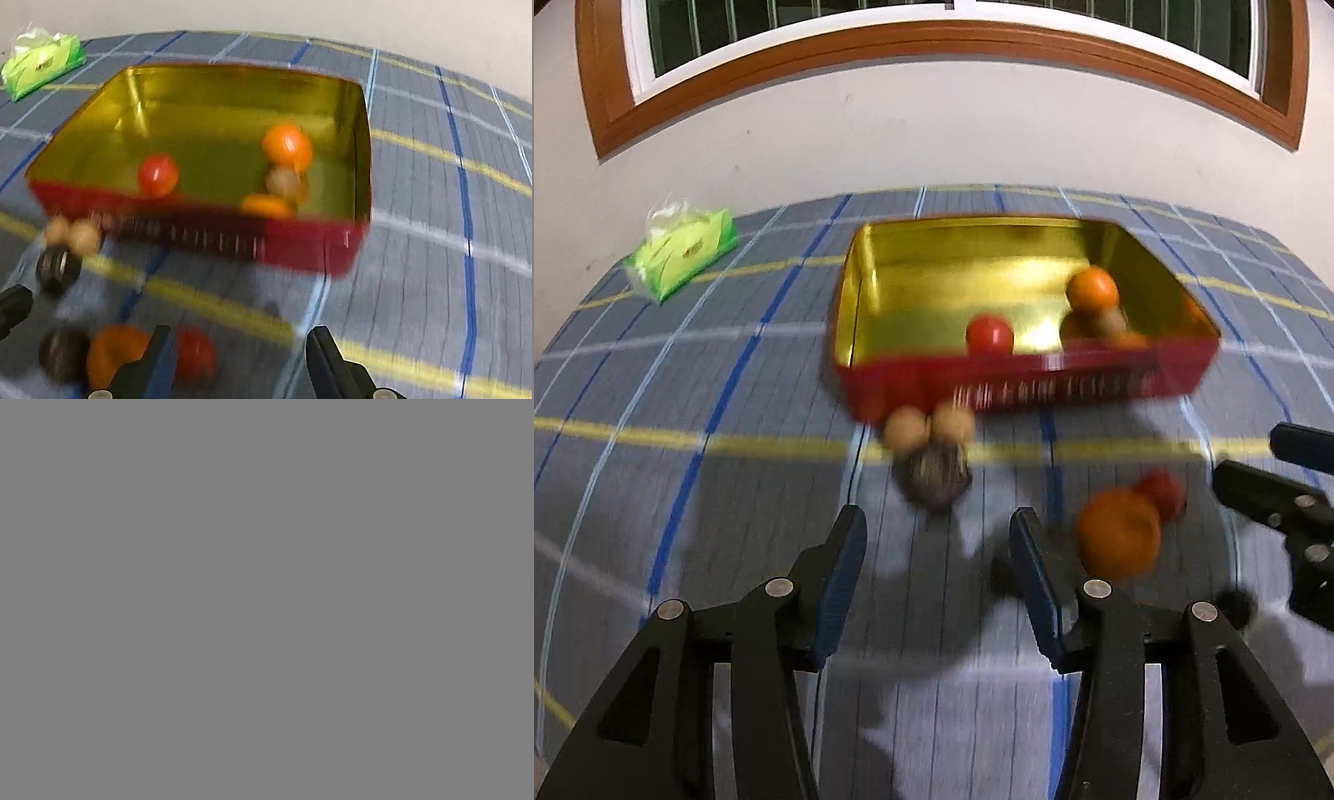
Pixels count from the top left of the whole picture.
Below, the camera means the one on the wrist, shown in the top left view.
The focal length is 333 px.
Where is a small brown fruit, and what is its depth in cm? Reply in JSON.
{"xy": [282, 183], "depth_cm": 22.1}
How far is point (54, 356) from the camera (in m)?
0.148
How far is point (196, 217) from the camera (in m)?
0.183
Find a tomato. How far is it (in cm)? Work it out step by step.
Pixel: (195, 352)
Endpoints: (196, 327), (196, 382)
Apparent size = 382 - 327 = 55 px
Real size ≈ 2.7 cm
Depth = focal length * real size / apparent size = 333 * 2.7 / 55 = 16.3 cm
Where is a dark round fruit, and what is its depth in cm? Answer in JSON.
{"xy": [56, 269], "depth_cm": 18.8}
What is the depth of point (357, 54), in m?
0.408
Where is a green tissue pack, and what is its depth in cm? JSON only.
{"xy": [43, 59], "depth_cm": 37.6}
